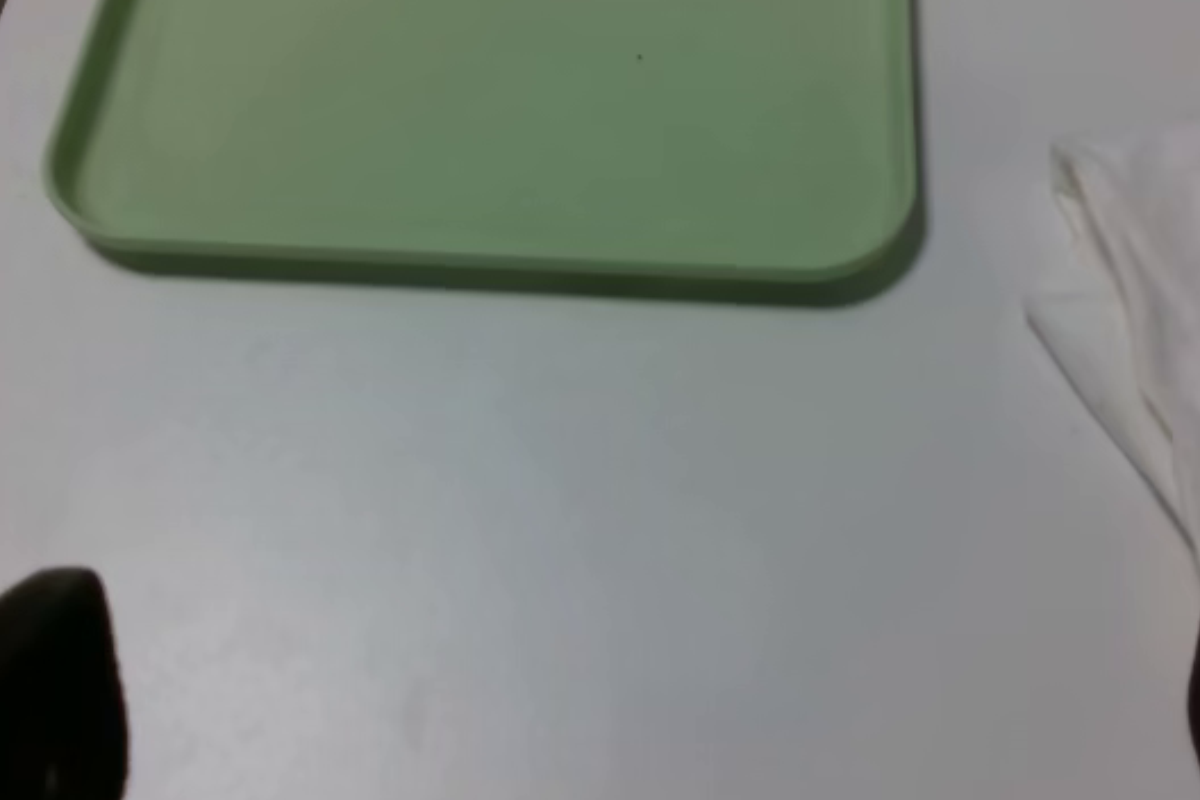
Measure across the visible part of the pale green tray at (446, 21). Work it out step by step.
Actual size: about 25.6 cm
Edges: (96, 26), (910, 26)
Size in pixels = 910 - 96 = 814 px
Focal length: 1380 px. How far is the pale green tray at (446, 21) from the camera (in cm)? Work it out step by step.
Depth = focal length * actual size / size in pixels = 1380 * 25.6 / 814 = 43.4 cm
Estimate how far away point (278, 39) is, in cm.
44.3
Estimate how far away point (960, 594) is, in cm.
32.3
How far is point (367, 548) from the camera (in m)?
0.340
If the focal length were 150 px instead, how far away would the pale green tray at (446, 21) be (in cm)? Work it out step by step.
Depth = focal length * actual size / size in pixels = 150 * 25.6 / 814 = 4.7 cm
